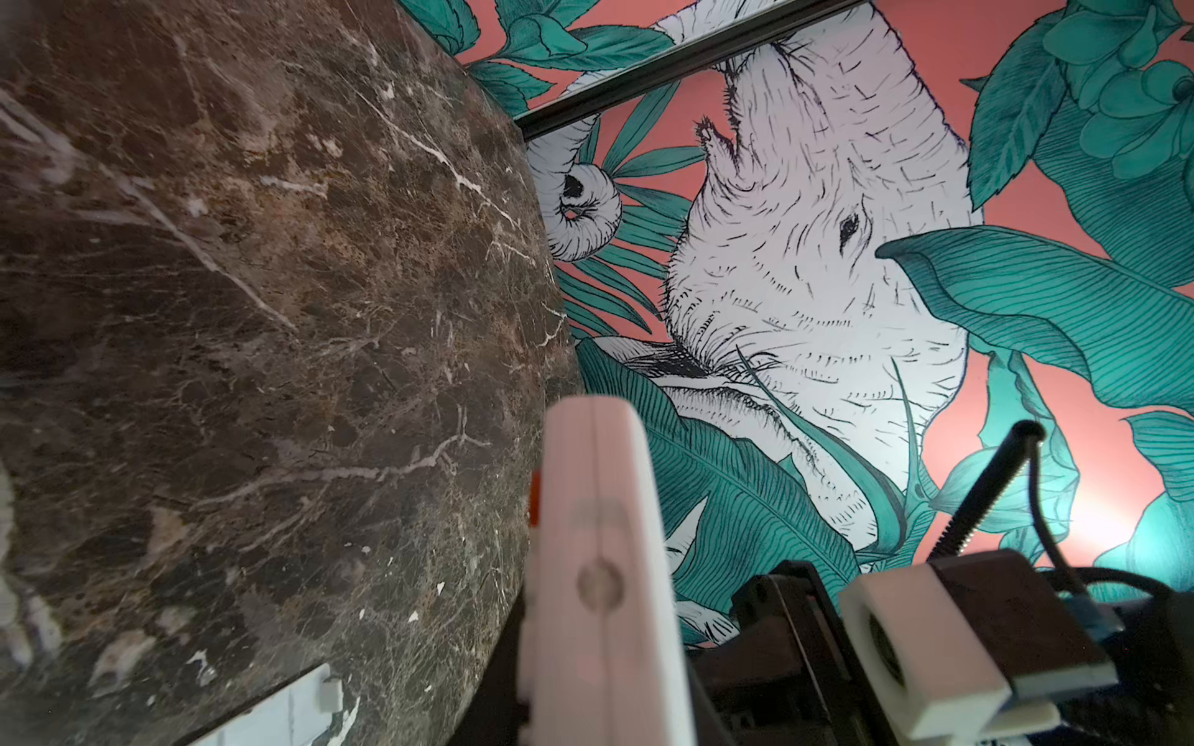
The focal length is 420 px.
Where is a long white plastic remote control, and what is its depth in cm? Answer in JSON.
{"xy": [603, 679], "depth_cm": 5.4}
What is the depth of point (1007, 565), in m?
0.113
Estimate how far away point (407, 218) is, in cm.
33.4
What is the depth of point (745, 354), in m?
0.728
